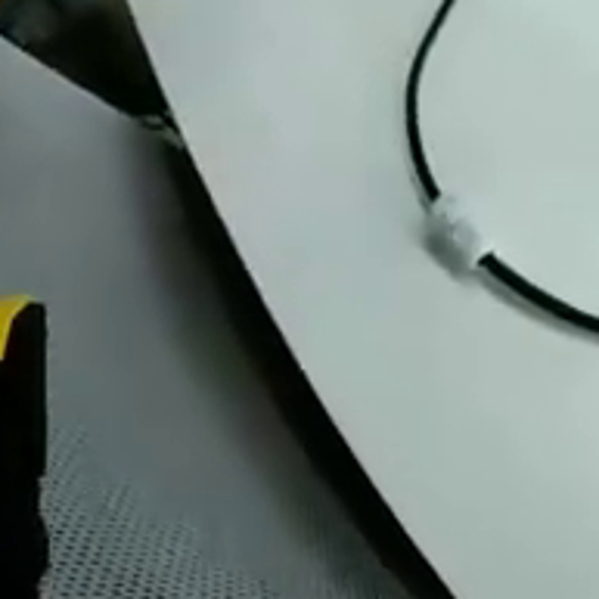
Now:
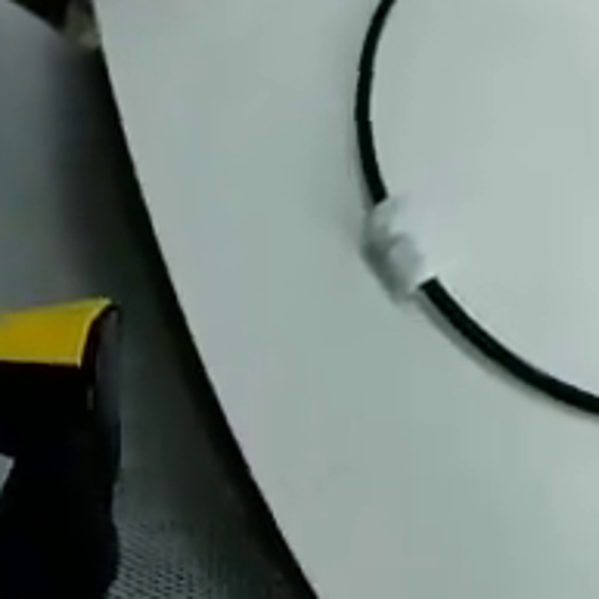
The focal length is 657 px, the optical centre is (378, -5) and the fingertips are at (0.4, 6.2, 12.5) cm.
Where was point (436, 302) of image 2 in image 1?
[494, 272]
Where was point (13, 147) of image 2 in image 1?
[105, 221]
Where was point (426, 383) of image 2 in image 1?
[491, 341]
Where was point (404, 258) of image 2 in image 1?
[464, 239]
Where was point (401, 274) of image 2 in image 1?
[462, 253]
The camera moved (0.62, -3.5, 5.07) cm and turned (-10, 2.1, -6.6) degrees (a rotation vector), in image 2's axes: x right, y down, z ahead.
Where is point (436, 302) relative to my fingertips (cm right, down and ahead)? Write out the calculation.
Match in image 1: (494, 272)
Lens distortion: large, but it has little effect on this depth
Without the rotation = (494, 272) rotated by (10, -2.1, 6.6) degrees = (439, 153)
Shift in y = 153 − 302 = -149 px
Pixels from centre = 153 − (-5) = 158 px
Depth = (focal length × move down − pixels from centre × move ahead) / shift = (657 × (-3.5) − 158 × 5.07) / (-149) = (-2299.5 − 801.06) / (-149) = -3100.56 / (-149) = 20.8 cm
Right of the camera ≈ 2.0 cm
Down from the camera ≈ 10.6 cm
From the fingertips = (right, down, depth) − fingertips = (2.0, 10.6, 20.8) − (0.4, 6.2, 12.5) = (1.6, 4.4, 8.3) cm
Would the fingertips close on that exact spot? no
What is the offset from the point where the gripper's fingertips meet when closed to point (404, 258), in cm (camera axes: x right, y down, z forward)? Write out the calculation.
Match in image 1: (464, 239)
Lens distortion: large, but it has little effect on this depth
Without the rotation = (464, 239) rotated by (10, -2.1, 6.6) degrees = (415, 121)
Shift in y = 121 − 258 = -137 px
Pixels from centre = 121 − (-5) = 126 px
Depth = (focal length × move down − pixels from centre × move ahead) / shift = (657 × (-3.5) − 126 × 5.07) / (-137) = (-2299.5 − 638.82) / (-137) = -2938.32 / (-137) = 21.4 cm
Right of the camera ≈ 0.9 cm
Down from the camera ≈ 9.1 cm
From the fingertips = (right, down, depth) − fingertips = (0.9, 9.1, 21.4) − (0.4, 6.2, 12.5) = (0.5, 2.9, 8.9) cm
Would the fingertips close on that exact spot? no
